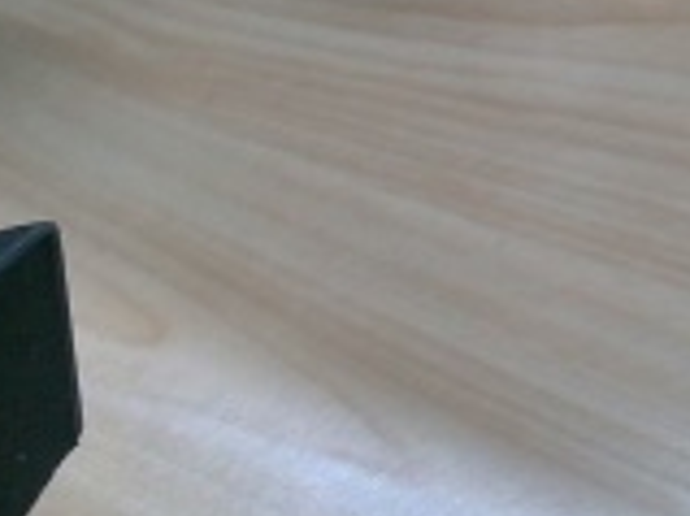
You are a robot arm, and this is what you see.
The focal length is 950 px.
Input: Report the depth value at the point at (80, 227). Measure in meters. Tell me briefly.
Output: About 0.243 metres from the camera.
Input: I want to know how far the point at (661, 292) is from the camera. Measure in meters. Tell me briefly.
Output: It's roughly 0.210 metres from the lens.
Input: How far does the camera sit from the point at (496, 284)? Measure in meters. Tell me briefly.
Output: Roughly 0.217 metres from the viewpoint.
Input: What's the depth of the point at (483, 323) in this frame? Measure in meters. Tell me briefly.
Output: Looks like 0.210 metres.
